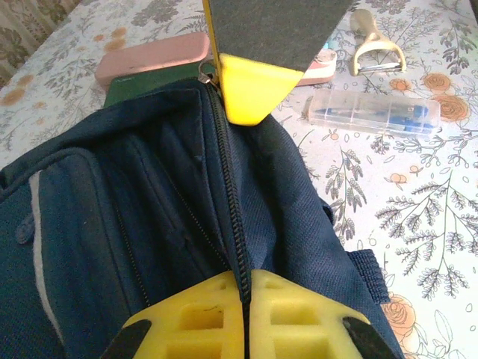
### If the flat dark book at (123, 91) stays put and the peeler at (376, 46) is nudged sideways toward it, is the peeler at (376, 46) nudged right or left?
left

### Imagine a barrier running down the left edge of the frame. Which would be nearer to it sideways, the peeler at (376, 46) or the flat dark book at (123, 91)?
the flat dark book

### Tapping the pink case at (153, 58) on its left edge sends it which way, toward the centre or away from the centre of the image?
toward the centre

